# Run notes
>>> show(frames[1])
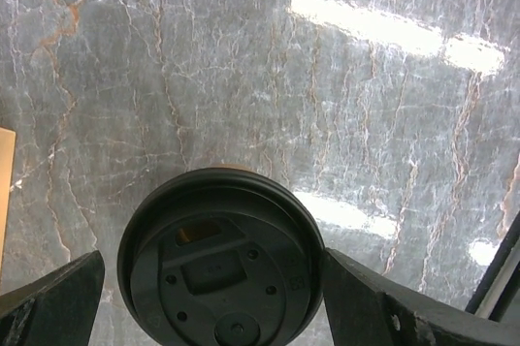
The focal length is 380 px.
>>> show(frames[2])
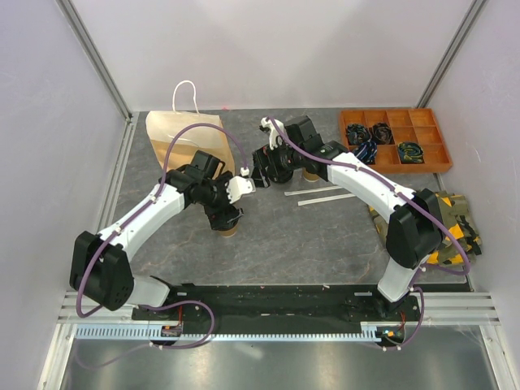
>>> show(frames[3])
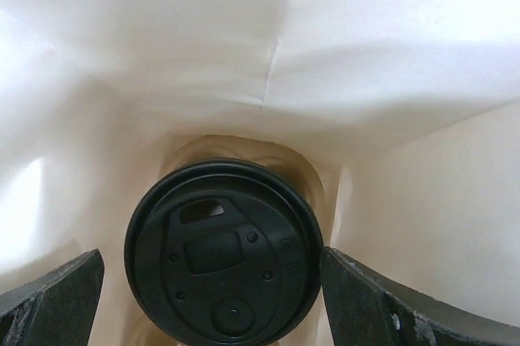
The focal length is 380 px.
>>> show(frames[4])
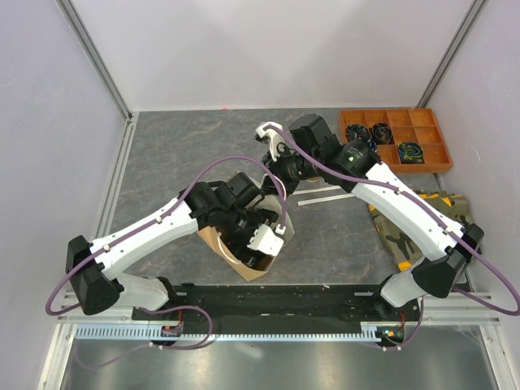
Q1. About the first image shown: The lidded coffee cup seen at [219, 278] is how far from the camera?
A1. around 15.0 cm

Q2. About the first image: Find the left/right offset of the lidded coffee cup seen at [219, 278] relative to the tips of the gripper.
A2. 0.3 cm right

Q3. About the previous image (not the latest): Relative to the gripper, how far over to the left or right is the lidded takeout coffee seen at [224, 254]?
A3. 0.5 cm right

